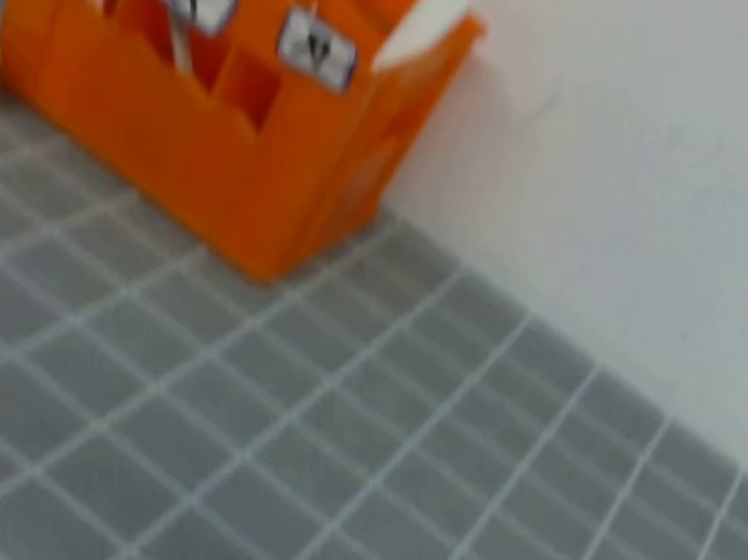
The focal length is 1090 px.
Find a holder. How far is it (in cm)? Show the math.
Position in the image: (224, 103)
Opposite edges: (39, 109), (432, 109)
Size in the image = 432 − 39 = 393 px
Physical size ≈ 20.4 cm
Depth = focal length × physical size ÷ size in the image = 1090 × 20.4 ÷ 393 = 56.6 cm
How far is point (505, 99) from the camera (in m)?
0.602
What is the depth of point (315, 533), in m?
0.451
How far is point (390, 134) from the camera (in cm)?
57.4
